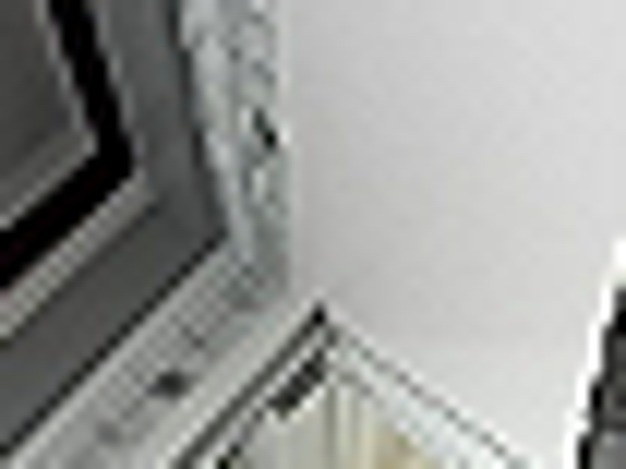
Please tell me the depth of the surface at (x=523, y=354) as seen from the camera. Give it in meters. Answer: 1.28
Measure the surface at (x=258, y=54) to the surface at (x=523, y=354), straight line. Give it in meters. Answer: 0.47
Need depth of the surface at (x=391, y=354) from the camera. Give it in meters. Answer: 1.59
Compared with the surface at (x=319, y=294), is the surface at (x=463, y=246) closer to the camera? True or false? Answer: true
